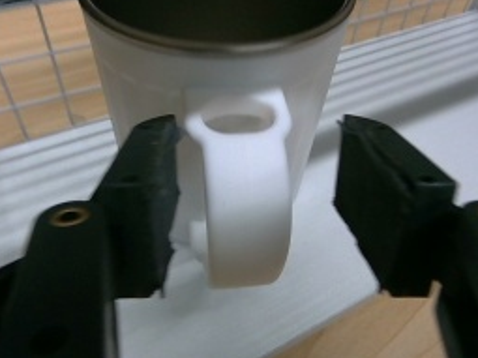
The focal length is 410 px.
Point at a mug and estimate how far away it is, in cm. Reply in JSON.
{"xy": [218, 10], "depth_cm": 17.3}
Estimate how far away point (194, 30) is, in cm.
17.7
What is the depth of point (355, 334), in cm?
16.8
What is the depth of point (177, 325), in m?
0.155
